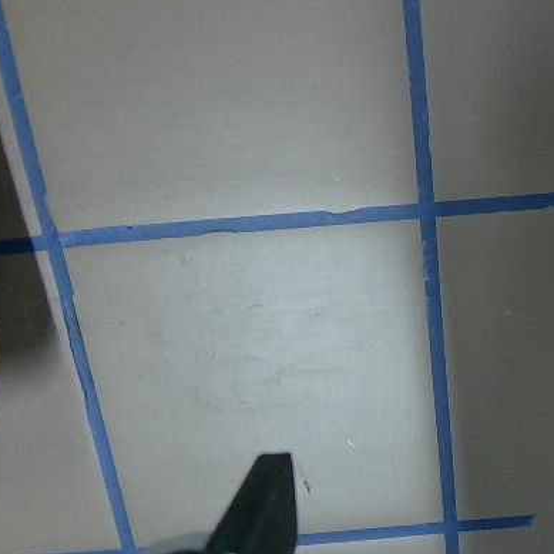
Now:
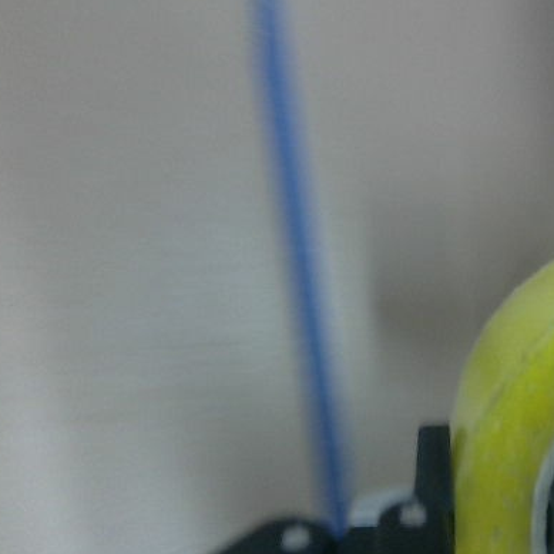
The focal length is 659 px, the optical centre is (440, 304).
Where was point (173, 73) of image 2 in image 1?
out of view
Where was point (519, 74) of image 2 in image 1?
out of view
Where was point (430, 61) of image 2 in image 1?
out of view
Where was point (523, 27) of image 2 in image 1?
out of view
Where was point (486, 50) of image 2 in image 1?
out of view
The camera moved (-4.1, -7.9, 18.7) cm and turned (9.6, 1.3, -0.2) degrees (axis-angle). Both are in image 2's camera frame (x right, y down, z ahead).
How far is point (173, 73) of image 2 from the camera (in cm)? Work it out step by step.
Match in image 1: out of view, so can't triangulate
Estimated depth ≈ 22.0 cm
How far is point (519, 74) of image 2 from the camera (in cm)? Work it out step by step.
Match in image 1: out of view, so can't triangulate
Estimated depth ≈ 22.7 cm
